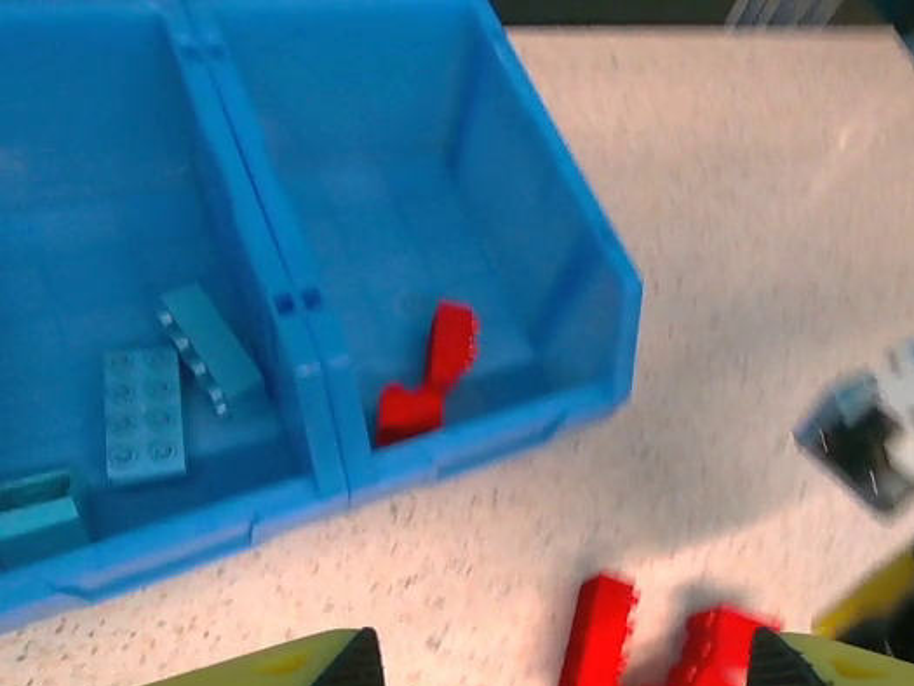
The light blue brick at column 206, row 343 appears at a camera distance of 32.6 cm.
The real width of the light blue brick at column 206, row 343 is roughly 2.5 cm.
